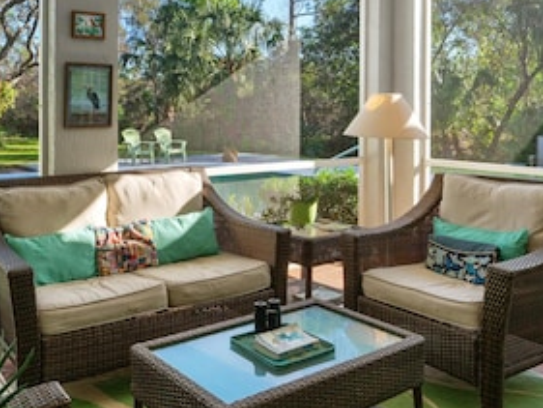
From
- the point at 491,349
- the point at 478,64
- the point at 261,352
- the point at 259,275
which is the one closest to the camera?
the point at 261,352

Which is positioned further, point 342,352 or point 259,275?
point 259,275

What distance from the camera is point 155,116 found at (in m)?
3.95

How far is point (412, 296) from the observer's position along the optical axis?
296 centimetres

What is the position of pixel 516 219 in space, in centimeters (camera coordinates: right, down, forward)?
(120, 6, 325)

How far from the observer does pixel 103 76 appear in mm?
3453

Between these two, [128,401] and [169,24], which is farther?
[169,24]

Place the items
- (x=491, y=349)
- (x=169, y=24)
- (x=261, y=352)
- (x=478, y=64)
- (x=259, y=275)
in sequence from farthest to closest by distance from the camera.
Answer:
(x=478, y=64)
(x=169, y=24)
(x=259, y=275)
(x=491, y=349)
(x=261, y=352)

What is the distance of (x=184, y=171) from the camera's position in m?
3.61

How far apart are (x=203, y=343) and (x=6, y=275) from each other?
89cm

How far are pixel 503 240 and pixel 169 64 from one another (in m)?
2.28

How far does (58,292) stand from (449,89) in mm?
3680

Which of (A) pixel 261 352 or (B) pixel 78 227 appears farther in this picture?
(B) pixel 78 227

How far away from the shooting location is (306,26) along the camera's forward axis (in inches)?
189

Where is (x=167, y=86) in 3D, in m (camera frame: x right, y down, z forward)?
(-0.72, -0.81, 3.98)

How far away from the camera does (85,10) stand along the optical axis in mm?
3298

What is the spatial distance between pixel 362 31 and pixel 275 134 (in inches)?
51.0

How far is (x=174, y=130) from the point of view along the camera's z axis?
13.3 feet

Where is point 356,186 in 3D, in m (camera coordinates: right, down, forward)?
(0.69, -0.17, 5.30)

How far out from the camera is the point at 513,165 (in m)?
4.84

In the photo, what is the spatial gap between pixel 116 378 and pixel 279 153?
236 cm

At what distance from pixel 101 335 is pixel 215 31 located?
8.04ft

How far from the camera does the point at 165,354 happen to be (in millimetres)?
2089
